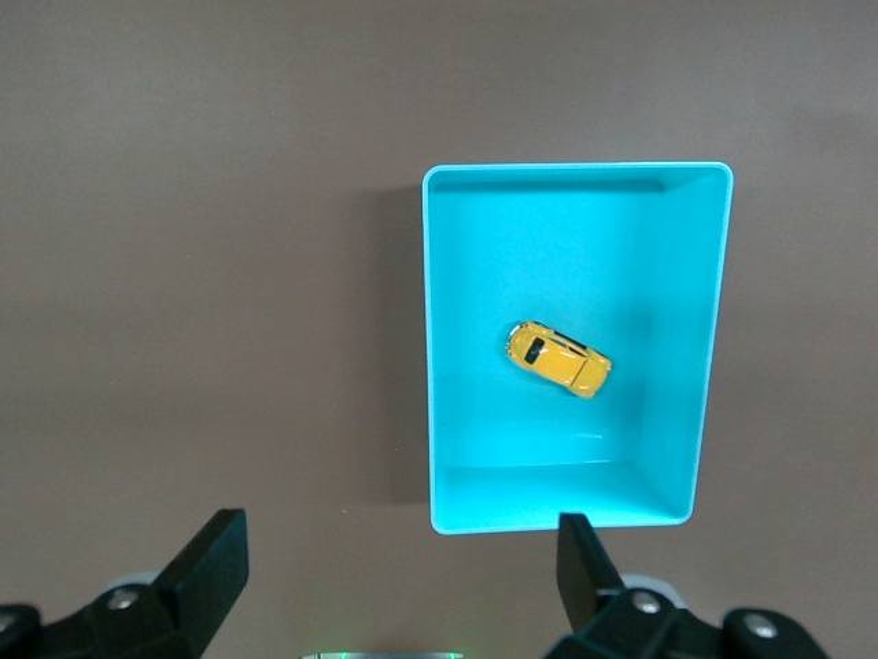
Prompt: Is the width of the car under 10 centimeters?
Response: Yes.

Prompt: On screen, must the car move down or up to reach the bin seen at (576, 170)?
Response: Up.

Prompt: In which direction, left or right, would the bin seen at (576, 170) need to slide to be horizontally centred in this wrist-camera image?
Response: Left.

